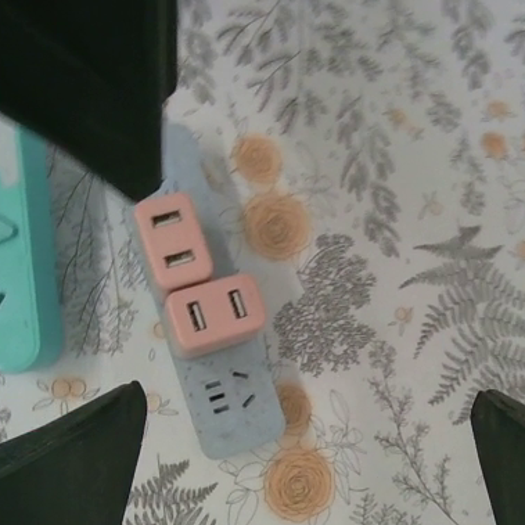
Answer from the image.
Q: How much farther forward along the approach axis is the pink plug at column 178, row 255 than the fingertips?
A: around 94 millimeters
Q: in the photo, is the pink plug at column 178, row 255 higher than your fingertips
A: yes
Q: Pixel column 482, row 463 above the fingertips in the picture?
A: no
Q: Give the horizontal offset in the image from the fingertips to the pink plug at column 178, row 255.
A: left by 58 millimeters
